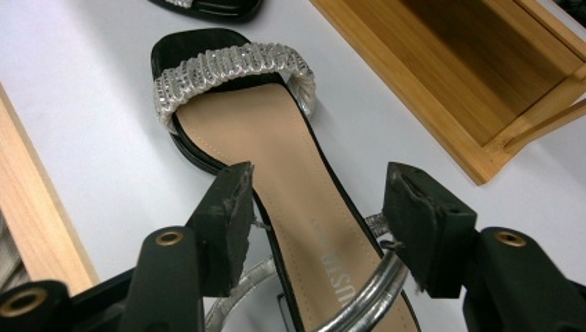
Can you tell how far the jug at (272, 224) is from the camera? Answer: Not found.
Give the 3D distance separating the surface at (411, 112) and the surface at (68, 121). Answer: 247 millimeters.
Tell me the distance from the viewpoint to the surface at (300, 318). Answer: 126 millimeters.
